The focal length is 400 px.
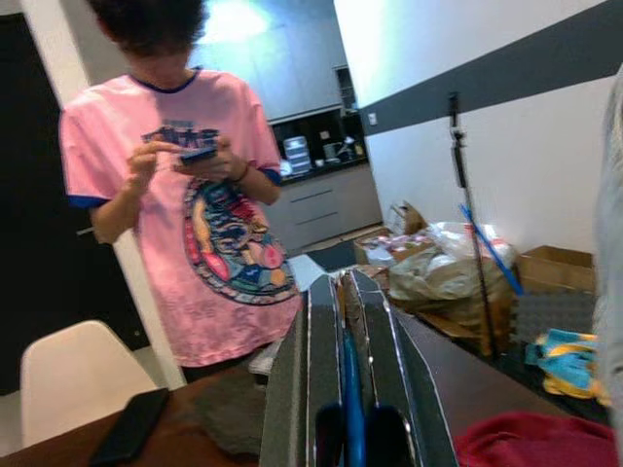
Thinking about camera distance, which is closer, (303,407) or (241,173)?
(303,407)

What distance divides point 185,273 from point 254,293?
0.155m

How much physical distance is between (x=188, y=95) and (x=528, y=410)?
0.854m

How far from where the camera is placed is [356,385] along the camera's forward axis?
73mm

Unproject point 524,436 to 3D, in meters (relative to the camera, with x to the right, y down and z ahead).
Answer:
(0.225, 0.220, 0.425)

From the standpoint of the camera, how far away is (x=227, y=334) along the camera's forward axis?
0.871 meters

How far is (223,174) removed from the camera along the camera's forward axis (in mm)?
805

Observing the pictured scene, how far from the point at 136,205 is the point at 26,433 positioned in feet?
2.503

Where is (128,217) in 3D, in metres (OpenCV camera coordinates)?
(-0.400, -0.031, 0.859)

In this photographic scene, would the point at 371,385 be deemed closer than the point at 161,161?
Yes

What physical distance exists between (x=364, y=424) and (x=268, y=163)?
38.29 inches

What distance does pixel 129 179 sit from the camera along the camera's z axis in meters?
0.789

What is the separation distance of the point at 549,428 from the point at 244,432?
15.27 inches

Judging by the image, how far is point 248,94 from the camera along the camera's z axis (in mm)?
973

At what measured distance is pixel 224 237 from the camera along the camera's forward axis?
0.861 m

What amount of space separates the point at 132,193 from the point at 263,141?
34.3 cm

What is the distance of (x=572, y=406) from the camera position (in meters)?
0.608

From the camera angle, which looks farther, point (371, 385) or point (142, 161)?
point (142, 161)

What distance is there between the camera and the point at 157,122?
86.0cm

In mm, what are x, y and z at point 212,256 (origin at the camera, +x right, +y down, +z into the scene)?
(-216, 52, 848)

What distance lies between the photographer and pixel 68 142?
85.5cm
